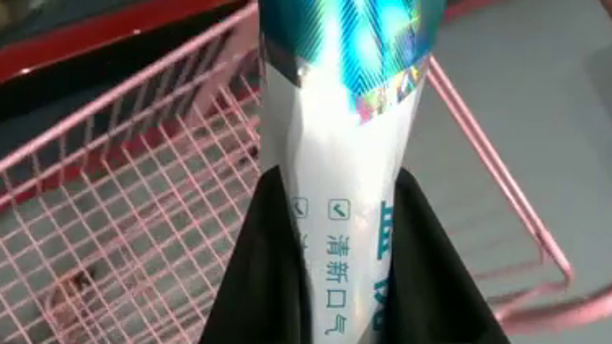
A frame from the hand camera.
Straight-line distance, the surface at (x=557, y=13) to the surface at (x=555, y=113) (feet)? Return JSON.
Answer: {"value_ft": 1.0}
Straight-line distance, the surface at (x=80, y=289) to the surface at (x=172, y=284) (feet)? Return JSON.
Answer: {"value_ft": 0.6}
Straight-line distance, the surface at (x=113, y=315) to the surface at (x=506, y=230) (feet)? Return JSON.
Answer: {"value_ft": 3.3}
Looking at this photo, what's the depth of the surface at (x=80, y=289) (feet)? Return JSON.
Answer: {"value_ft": 3.6}
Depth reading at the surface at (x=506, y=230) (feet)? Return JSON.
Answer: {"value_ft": 4.7}
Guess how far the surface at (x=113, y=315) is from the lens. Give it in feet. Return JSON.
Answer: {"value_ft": 3.6}
